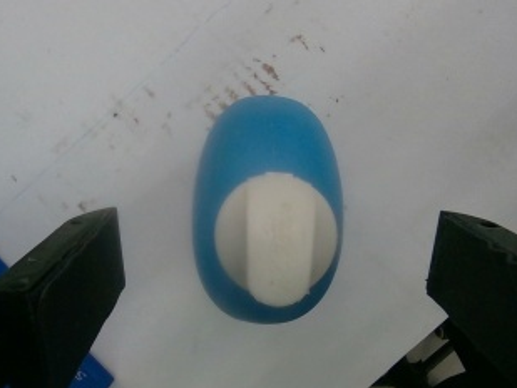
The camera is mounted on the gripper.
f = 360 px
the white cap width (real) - 3.2 centimeters
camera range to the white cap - 8.9 centimeters
